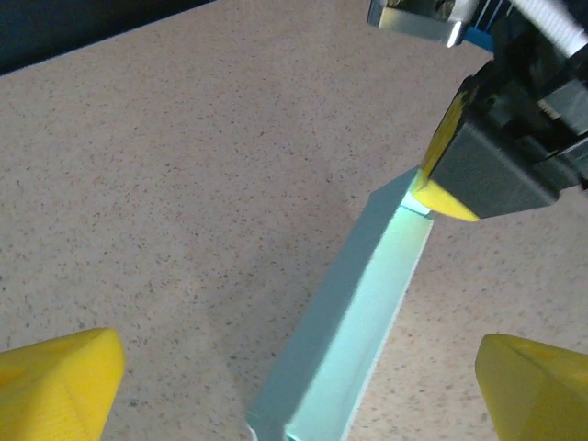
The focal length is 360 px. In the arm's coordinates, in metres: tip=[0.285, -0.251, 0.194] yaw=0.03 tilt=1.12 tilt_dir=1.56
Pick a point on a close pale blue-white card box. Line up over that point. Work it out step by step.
Close pale blue-white card box: pixel (310, 394)
Going straight down, the gripper lands at: (283, 403)
Error right in the image ≈ 0.011 m
Error up in the image ≈ 0.002 m
Image right, in the arm's axes = (cos(yaw), sin(yaw)) = (cos(0.03), sin(0.03)) = (1.000, 0.030)
Image up, in the arm's axes = (-sin(yaw), cos(yaw)) = (-0.030, 1.000)
Move = error right * image right + error up * image up = 0.011 * (1.000, 0.030) + 0.002 * (-0.030, 1.000) = (0.011, 0.002) m
New position = tip + move = (0.285, -0.251) + (0.011, 0.002) = (0.296, -0.249) m
Length of the move = sqrt(0.011^2 + 0.002^2) = 0.011 m
Lined up before the move (within 0.02 m)? 0.011 < 0.02, so yes
